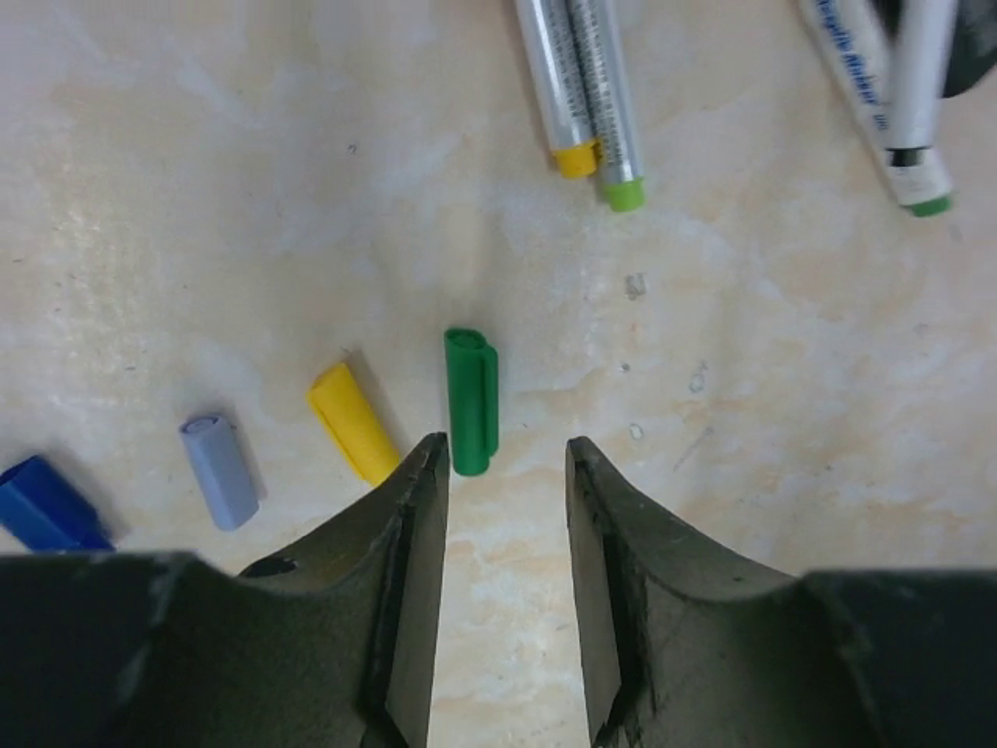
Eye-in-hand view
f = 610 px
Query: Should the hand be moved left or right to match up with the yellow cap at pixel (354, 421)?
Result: Left
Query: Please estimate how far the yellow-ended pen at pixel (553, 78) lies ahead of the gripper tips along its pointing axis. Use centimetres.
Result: 6.0 centimetres
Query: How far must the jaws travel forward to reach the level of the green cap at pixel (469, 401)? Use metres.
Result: 0.020 metres
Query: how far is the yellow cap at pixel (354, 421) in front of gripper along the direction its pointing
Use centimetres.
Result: 1.3 centimetres
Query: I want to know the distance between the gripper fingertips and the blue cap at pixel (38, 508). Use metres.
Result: 0.120 metres
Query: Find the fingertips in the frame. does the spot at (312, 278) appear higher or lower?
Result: Higher
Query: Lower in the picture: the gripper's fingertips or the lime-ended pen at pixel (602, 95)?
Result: The gripper's fingertips
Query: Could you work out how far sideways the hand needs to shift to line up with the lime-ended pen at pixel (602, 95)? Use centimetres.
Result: 2.1 centimetres right
